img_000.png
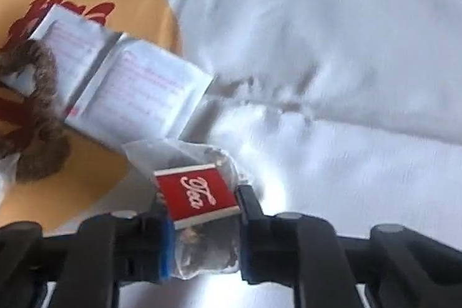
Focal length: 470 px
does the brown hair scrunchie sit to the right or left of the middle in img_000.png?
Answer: left
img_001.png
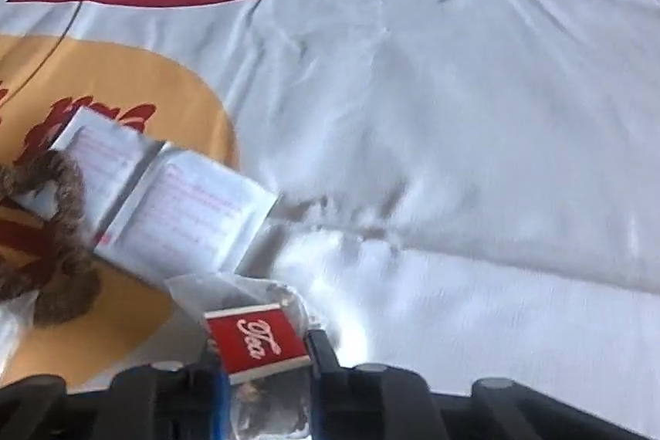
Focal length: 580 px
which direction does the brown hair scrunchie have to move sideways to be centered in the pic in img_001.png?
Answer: right
